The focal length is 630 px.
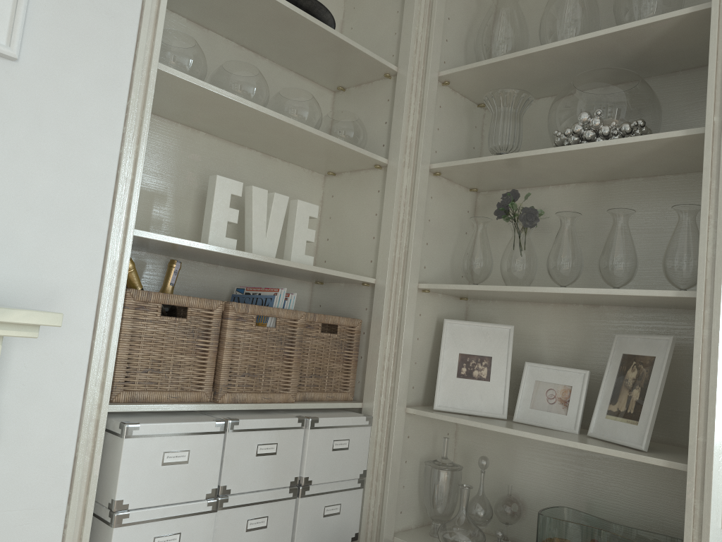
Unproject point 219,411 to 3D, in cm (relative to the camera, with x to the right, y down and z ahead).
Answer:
(-39, 38, 172)

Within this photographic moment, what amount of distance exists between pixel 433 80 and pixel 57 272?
1374 millimetres

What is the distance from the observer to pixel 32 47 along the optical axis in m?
1.26

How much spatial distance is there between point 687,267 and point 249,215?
47.7 inches

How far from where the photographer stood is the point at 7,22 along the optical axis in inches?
47.6

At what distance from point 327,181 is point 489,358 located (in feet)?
2.90

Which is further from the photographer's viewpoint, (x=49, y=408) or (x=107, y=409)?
(x=107, y=409)

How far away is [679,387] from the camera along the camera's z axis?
1.80 metres

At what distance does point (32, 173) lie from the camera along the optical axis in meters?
1.26

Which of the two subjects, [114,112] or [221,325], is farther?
[221,325]

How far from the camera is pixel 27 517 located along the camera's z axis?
1.26m

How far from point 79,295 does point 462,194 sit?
1.42 metres

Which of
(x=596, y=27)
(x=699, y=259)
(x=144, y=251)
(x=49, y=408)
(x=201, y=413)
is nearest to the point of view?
(x=49, y=408)

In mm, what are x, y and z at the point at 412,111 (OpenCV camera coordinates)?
(174, -542, 2132)

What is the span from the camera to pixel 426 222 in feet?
7.04

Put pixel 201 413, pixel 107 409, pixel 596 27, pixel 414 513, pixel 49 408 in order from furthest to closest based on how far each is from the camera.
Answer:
pixel 414 513 → pixel 596 27 → pixel 201 413 → pixel 107 409 → pixel 49 408

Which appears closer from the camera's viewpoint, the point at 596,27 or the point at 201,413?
the point at 201,413

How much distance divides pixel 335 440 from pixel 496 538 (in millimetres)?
707

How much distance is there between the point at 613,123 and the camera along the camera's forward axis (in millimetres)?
1749

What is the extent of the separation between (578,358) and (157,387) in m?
1.29

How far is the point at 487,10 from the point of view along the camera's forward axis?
7.21 feet

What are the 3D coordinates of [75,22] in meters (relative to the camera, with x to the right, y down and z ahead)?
(-0.60, -0.52, 1.32)

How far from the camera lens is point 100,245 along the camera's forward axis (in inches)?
53.6
